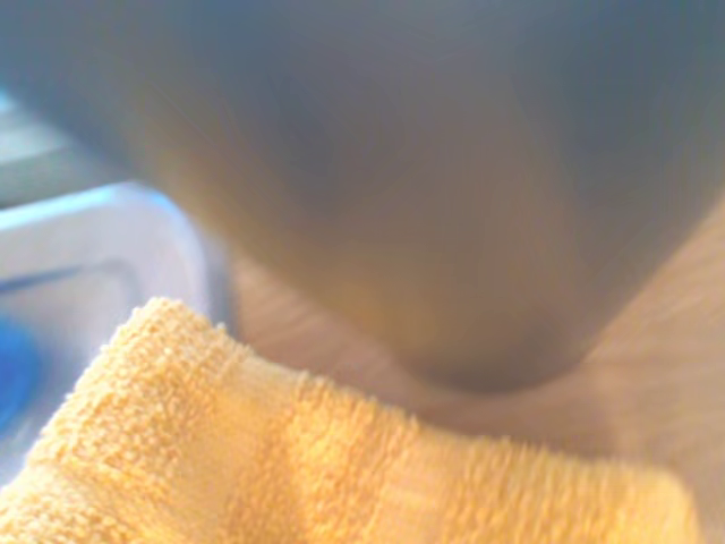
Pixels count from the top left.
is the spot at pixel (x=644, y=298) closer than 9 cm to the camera no
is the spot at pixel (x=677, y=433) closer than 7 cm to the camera no
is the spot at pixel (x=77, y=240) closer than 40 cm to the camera yes
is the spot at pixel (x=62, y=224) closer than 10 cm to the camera no
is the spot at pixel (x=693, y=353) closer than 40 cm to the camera yes
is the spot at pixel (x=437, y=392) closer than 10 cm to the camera no
